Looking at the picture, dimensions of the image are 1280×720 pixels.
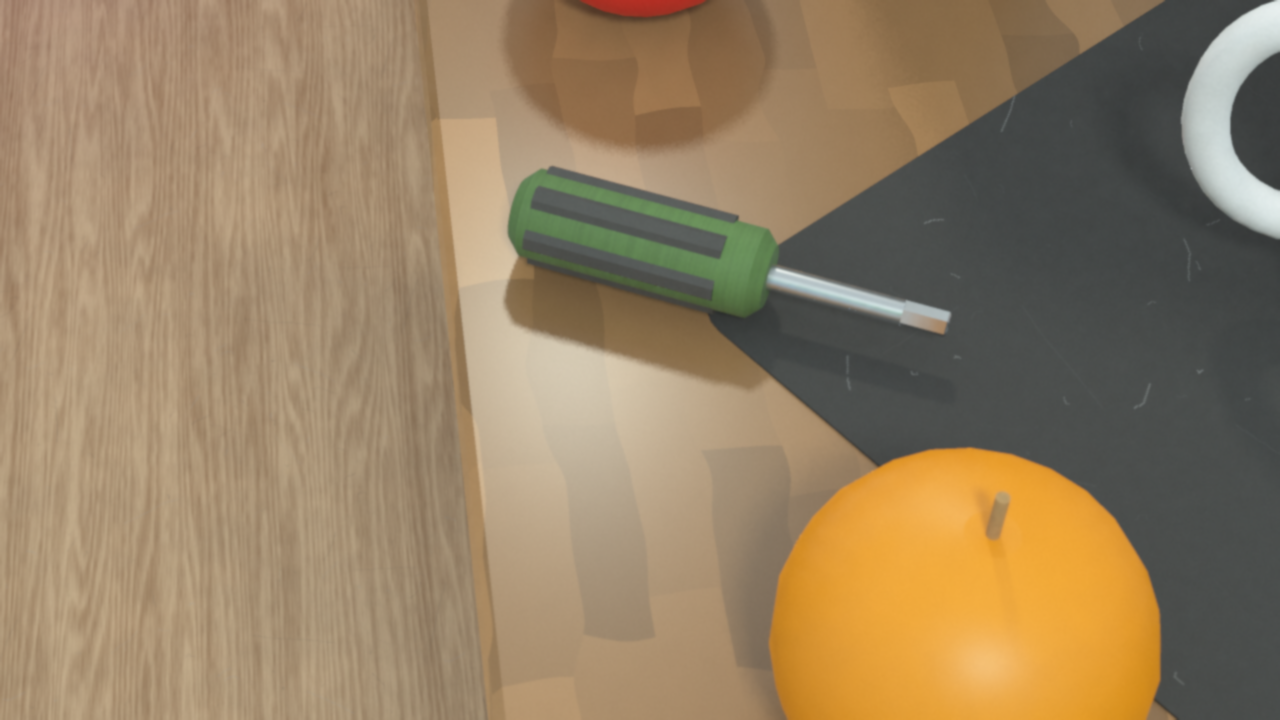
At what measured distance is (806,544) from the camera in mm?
383

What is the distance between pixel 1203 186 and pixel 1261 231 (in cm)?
1.7

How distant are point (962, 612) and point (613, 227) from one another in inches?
5.69

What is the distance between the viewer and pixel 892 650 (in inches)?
14.17

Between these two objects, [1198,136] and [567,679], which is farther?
[1198,136]

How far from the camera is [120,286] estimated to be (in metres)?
1.363

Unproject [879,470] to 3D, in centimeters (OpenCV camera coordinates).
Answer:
(4.3, 2.0, 38.8)

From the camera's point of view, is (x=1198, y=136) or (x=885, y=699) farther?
(x=1198, y=136)

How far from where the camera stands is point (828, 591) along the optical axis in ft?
1.214

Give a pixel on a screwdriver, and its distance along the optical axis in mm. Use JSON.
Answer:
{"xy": [676, 251], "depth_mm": 468}

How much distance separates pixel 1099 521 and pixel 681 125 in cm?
18.2

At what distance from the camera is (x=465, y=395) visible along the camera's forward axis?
465 millimetres

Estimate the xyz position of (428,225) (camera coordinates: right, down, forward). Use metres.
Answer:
(-0.137, -0.087, 1.411)

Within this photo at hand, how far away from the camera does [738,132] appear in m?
0.521

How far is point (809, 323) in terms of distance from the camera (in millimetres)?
481

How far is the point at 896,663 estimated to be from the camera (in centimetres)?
36.0

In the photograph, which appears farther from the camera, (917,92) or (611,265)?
(917,92)

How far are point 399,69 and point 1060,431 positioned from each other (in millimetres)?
1097
